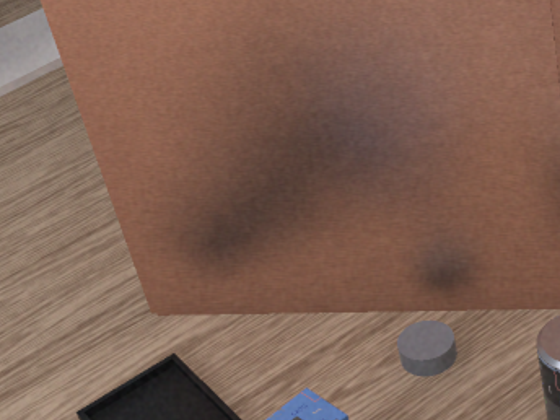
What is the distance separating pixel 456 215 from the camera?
4.094 feet

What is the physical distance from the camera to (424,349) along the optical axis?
1.26 meters

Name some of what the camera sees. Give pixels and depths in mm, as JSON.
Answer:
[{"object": "cap", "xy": [427, 347], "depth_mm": 1258}]

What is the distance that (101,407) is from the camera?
4.317ft

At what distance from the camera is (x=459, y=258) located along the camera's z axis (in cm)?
127.9

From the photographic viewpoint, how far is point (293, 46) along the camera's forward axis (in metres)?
1.17

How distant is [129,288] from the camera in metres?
1.47

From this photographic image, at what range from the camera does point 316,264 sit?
1325mm
